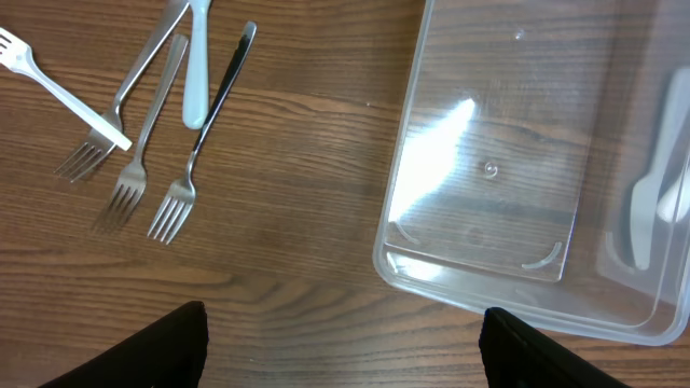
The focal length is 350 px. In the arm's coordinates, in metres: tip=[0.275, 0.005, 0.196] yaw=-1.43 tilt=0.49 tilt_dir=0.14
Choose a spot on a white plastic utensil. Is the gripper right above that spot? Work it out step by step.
White plastic utensil: at (97, 122)
Spot straight below the gripper: (344, 243)
Offset right in the picture ≈ -0.214 m
Offset up in the picture ≈ 0.102 m
Picture right, in the arm's axes = (cos(yaw), sin(yaw)) = (cos(-1.43), sin(-1.43)) = (0.140, -0.990)
Picture up, in the arm's axes = (-sin(yaw), cos(yaw)) = (0.990, 0.140)
Move = offset right × picture right + offset up × picture up = -0.214 × (0.140, -0.990) + 0.102 × (0.990, 0.140) = (0.071, 0.226) m
Goal = tip + move = (0.275, 0.005) + (0.071, 0.226) = (0.346, 0.231) m
Length of the move = √(0.071² + 0.226²) = 0.237 m
Lined up (within 0.02 m)? 0.237 ≥ 0.02, so no
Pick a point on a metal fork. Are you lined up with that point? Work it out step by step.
Metal fork: at (178, 201)
Spot straight below the gripper: (344, 243)
Offset right in the picture ≈ -0.144 m
Offset up in the picture ≈ 0.034 m
Picture right, in the arm's axes = (cos(yaw), sin(yaw)) = (cos(-1.43), sin(-1.43)) = (0.140, -0.990)
Picture up, in the arm's axes = (-sin(yaw), cos(yaw)) = (0.990, 0.140)
Move = offset right × picture right + offset up × picture up = -0.144 × (0.140, -0.990) + 0.034 × (0.990, 0.140) = (0.014, 0.147) m
Goal = tip + move = (0.275, 0.005) + (0.014, 0.147) = (0.289, 0.152) m
Length of the move = √(0.014² + 0.147²) = 0.148 m
Lined up (within 0.02 m)? 0.148 ≥ 0.02, so no
